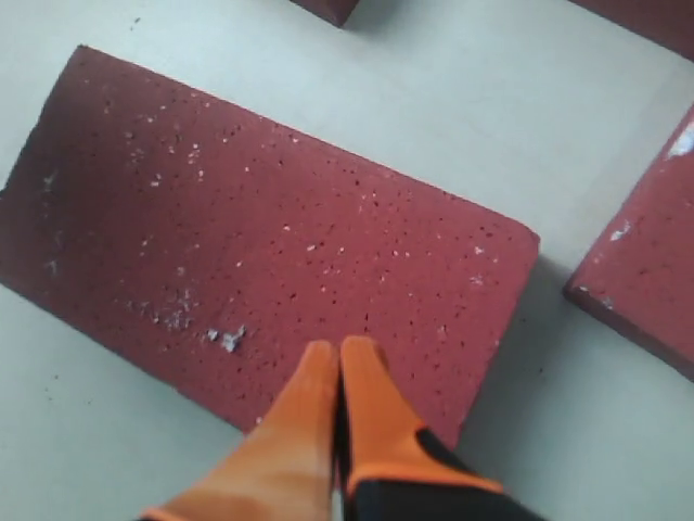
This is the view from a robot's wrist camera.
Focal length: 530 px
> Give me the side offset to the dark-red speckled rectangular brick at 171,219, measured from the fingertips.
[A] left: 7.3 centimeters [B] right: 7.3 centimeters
A
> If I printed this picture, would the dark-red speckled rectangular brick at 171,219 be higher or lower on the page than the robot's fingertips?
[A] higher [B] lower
A
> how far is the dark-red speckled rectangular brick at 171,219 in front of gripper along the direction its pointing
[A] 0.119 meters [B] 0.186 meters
A
